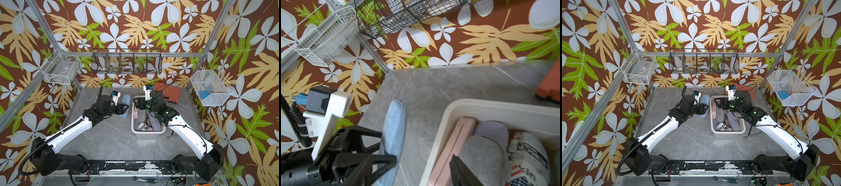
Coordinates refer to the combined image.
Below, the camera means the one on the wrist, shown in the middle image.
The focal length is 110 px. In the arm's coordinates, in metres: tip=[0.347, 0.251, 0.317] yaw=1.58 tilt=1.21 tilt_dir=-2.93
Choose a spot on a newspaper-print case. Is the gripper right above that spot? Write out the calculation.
Newspaper-print case: at (528, 165)
Going straight down, the gripper lands at: (446, 182)
Gap right in the image ≈ 0.117 m
Gap up in the image ≈ 0.017 m
Image right, in the arm's axes = (cos(yaw), sin(yaw)) = (cos(1.58), sin(1.58)) = (-0.009, 1.000)
Image up, in the arm's axes = (-sin(yaw), cos(yaw)) = (-1.000, -0.009)
Move = gap right * image right + gap up * image up = 0.117 * (-0.009, 1.000) + 0.017 * (-1.000, -0.009) = (-0.018, 0.117) m
Target = tip + move = (0.347, 0.251) + (-0.018, 0.117) = (0.329, 0.368) m
Length of the move = sqrt((-0.018)^2 + 0.117^2) = 0.118 m
Lined up (within 0.02 m)? 0.118 >= 0.02, so no
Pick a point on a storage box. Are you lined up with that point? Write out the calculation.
Storage box: at (491, 105)
Going straight down, the gripper lands at: (446, 182)
Gap right in the image ≈ 0.106 m
Gap up in the image ≈ 0.106 m
Image right, in the arm's axes = (cos(yaw), sin(yaw)) = (cos(1.58), sin(1.58)) = (-0.009, 1.000)
Image up, in the arm's axes = (-sin(yaw), cos(yaw)) = (-1.000, -0.009)
Move = gap right * image right + gap up * image up = 0.106 * (-0.009, 1.000) + 0.106 * (-1.000, -0.009) = (-0.107, 0.105) m
Target = tip + move = (0.347, 0.251) + (-0.107, 0.105) = (0.240, 0.356) m
Length of the move = sqrt((-0.107)^2 + 0.105^2) = 0.150 m
Lined up (within 0.02 m)? 0.150 >= 0.02, so no
